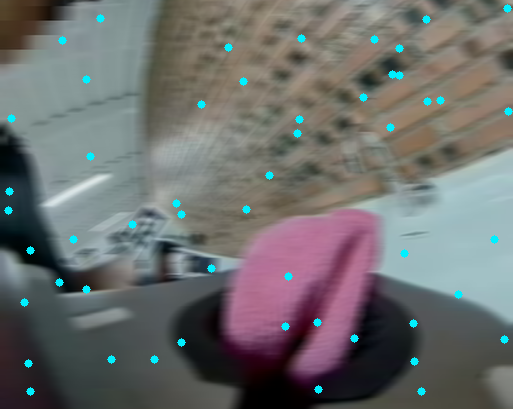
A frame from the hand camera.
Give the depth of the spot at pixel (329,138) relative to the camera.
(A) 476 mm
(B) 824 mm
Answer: A
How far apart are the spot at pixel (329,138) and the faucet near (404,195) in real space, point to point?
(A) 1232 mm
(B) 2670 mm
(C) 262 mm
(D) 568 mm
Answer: C
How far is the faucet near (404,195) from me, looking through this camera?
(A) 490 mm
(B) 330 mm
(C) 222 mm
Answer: B
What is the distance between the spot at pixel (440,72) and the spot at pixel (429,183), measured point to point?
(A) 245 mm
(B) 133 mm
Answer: A
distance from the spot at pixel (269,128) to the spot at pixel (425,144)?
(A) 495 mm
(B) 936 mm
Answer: A
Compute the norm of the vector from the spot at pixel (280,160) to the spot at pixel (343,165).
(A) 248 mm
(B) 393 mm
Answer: A
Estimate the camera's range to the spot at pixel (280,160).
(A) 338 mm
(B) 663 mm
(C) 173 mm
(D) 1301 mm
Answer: B
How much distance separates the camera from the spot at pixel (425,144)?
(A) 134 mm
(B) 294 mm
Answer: B
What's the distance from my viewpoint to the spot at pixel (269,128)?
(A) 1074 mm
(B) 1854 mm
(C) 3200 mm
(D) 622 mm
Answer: D
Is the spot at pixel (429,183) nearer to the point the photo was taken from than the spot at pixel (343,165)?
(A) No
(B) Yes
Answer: B
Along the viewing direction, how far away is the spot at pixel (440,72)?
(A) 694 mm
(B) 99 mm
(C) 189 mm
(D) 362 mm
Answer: C
